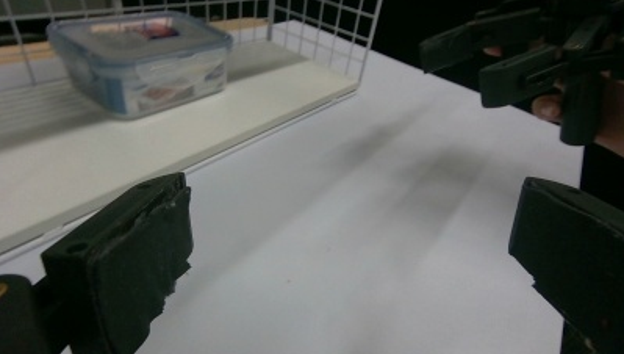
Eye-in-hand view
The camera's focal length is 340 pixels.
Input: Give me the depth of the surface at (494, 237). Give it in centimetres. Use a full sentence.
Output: Measured from the camera, the surface at (494, 237) is 25.6 cm away.
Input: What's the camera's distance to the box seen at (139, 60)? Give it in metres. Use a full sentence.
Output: The distance from the camera to the box seen at (139, 60) is 0.246 m.
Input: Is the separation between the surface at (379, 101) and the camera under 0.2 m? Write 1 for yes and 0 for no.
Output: 0
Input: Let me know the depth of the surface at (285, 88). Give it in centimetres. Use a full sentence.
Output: The surface at (285, 88) has a depth from the camera of 36.6 cm.
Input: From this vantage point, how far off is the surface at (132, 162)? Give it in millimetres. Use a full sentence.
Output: The surface at (132, 162) appears at a camera distance of 235 mm.
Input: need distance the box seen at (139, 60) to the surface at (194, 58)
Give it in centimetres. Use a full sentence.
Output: The box seen at (139, 60) and the surface at (194, 58) are 4.6 cm apart.
